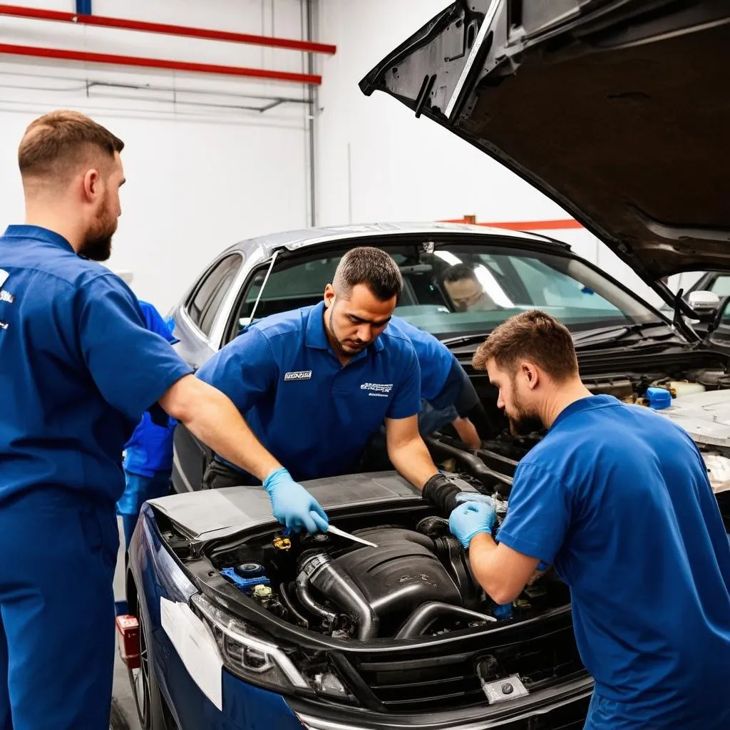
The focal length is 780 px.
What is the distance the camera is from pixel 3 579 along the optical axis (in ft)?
5.44

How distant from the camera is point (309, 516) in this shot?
2.01 m

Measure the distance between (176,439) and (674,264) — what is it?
7.04 feet

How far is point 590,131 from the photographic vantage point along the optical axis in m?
1.92

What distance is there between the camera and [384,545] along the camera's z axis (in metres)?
2.02

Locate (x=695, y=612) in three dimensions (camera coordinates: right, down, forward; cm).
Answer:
(58, 44, 137)

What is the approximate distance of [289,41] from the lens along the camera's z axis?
9.94 metres

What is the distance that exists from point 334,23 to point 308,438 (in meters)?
8.65

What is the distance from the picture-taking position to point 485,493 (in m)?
2.37

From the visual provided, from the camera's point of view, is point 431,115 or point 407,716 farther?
point 431,115

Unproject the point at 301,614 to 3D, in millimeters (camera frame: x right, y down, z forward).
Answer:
(-156, 617, 1923)

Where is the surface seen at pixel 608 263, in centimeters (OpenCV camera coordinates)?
(193, -80, 614)

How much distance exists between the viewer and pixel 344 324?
2.46 metres

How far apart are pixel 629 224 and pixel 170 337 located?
1.92 m

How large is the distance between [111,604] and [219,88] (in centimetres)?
913

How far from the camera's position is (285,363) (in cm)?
259

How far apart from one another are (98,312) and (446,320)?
6.65ft

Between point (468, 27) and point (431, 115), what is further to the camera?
point (431, 115)

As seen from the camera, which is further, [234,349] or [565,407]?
[234,349]

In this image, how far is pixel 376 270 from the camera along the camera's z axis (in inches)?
93.4

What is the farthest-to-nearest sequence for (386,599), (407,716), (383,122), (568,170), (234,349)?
(383,122), (234,349), (568,170), (386,599), (407,716)

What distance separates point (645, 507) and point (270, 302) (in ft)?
7.87

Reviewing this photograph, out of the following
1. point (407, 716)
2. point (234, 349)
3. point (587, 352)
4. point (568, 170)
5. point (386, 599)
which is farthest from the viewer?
point (587, 352)
